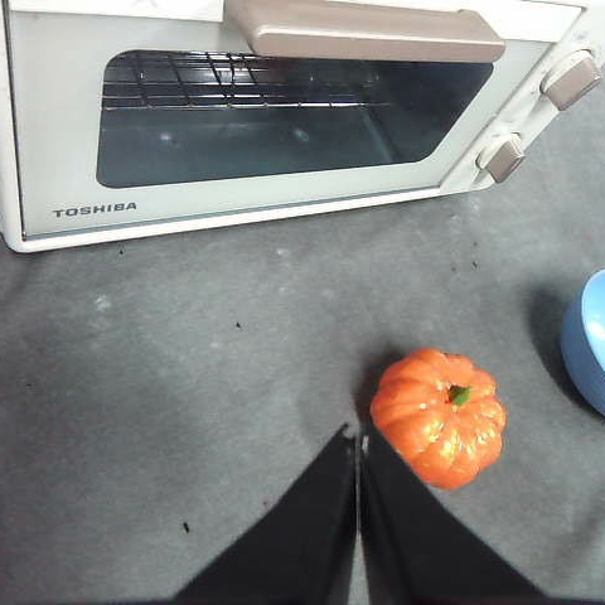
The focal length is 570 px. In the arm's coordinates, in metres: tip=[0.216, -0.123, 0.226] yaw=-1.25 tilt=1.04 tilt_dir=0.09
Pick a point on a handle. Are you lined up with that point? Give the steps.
Handle: at (280, 28)
Going straight down, the gripper lands at: (210, 587)
Gap right in the picture ≈ -0.030 m (measured parallel to the ground, though from here the point appears right of the landing spot)
Gap up in the picture ≈ 0.157 m
Picture right, in the arm's axes = (cos(yaw), sin(yaw)) = (cos(-1.25), sin(-1.25)) = (0.315, -0.949)
Picture up, in the arm's axes = (-sin(yaw), cos(yaw)) = (0.949, 0.315)
Move = gap right · picture right + gap up · picture up = -0.030 · (0.315, -0.949) + 0.157 · (0.949, 0.315) = (0.140, 0.078) m
New position = tip + move = (0.216, -0.123) + (0.140, 0.078) = (0.356, -0.045) m
Distance to move = √(0.140² + 0.078²) = 0.160 m
Lined up (within 0.02 m)? 0.160 ≥ 0.02, so no
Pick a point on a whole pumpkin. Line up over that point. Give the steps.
Whole pumpkin: at (437, 410)
Going straight down, the gripper lands at: (210, 587)
Gap right in the picture ≈ 0.108 m
Gap up in the picture ≈ 0.090 m
Picture right, in the arm's axes = (cos(yaw), sin(yaw)) = (cos(-1.25), sin(-1.25)) = (0.315, -0.949)
Picture up, in the arm's axes = (-sin(yaw), cos(yaw)) = (0.949, 0.315)
Move = gap right · picture right + gap up · picture up = 0.108 · (0.315, -0.949) + 0.090 · (0.949, 0.315) = (0.119, -0.074) m
New position = tip + move = (0.216, -0.123) + (0.119, -0.074) = (0.335, -0.197) m
Distance to move = √(0.119² + (-0.074)²) = 0.140 m
Lined up before the move (within 0.02 m)? 0.140 ≥ 0.02, so no
